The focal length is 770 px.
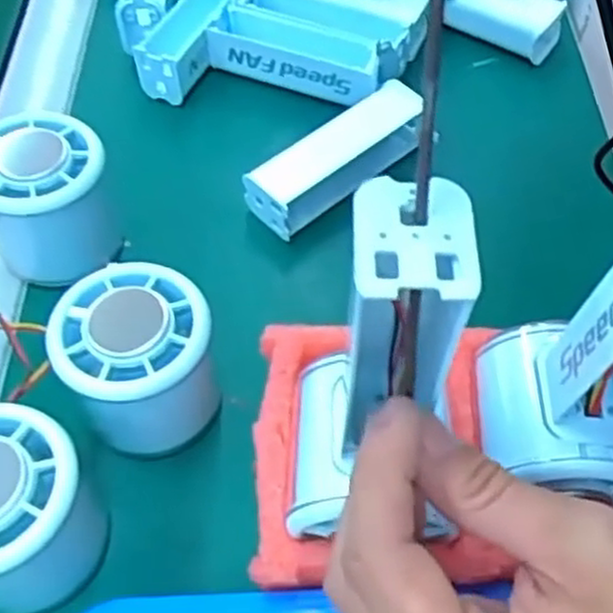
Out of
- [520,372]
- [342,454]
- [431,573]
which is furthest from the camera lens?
[520,372]

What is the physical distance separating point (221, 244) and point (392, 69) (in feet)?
0.430

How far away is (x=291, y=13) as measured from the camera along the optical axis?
428 mm

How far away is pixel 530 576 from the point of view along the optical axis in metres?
0.180

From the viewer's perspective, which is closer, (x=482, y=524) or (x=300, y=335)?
(x=482, y=524)

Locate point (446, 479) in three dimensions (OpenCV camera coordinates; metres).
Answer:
(0.035, 0.044, 0.192)

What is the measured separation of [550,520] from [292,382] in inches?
4.70

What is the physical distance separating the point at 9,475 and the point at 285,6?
302 mm

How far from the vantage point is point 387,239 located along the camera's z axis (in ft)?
0.531

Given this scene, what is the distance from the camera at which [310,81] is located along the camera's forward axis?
416 mm

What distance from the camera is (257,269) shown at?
1.259 feet

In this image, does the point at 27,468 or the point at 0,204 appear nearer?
the point at 27,468

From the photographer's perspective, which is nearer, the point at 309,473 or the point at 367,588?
the point at 367,588

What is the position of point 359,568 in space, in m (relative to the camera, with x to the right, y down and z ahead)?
(0.012, 0.057, 0.168)

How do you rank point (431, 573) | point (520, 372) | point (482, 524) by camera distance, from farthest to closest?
point (520, 372), point (482, 524), point (431, 573)

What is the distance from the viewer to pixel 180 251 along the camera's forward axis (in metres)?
0.415

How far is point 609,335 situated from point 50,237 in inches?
10.06

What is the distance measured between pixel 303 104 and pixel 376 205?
0.278 meters

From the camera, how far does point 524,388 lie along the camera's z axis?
25.5cm

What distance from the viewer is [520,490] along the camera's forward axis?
18.7 centimetres

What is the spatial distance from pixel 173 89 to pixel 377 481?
0.998ft

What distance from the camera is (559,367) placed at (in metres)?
0.241

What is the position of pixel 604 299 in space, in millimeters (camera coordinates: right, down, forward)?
(84, -2, 214)
